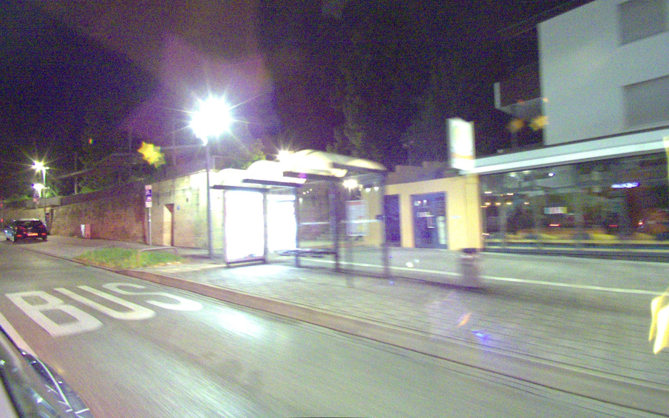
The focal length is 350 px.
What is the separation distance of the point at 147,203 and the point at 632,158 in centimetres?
2044

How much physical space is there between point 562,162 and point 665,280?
4.75 meters

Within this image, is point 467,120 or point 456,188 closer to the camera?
point 467,120

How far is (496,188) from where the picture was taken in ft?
43.5

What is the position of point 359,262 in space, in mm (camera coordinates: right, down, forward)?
(935, 1635, 10692)

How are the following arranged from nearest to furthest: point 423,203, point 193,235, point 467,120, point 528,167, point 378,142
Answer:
point 467,120
point 528,167
point 423,203
point 193,235
point 378,142

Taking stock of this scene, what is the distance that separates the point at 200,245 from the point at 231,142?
13.2 metres

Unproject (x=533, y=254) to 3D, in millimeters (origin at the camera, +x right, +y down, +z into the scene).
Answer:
(6607, 1466, 11218)

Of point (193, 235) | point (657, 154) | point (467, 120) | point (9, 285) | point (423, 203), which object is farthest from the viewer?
point (193, 235)

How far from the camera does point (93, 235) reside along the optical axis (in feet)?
80.1

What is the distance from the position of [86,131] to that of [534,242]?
55309 mm

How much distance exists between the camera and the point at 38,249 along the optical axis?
18.0 m

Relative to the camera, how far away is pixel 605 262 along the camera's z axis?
9094 mm

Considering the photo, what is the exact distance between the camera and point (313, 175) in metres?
8.35

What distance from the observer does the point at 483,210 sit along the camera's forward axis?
41.2ft

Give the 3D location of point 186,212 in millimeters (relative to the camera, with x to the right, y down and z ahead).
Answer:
(-6913, 229, 16860)

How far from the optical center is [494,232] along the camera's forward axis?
1244 centimetres

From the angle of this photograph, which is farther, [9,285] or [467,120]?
[9,285]

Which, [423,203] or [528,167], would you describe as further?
[423,203]

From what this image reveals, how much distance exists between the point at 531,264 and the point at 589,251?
233 cm

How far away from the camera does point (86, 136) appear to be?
1902 inches

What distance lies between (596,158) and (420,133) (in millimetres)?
11055

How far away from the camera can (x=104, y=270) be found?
35.3 ft
